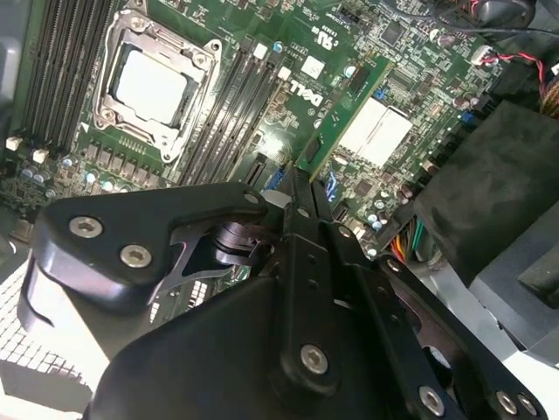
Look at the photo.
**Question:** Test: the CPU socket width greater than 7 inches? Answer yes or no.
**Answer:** no

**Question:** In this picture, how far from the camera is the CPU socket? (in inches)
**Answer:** Approximately 9.6 inches.

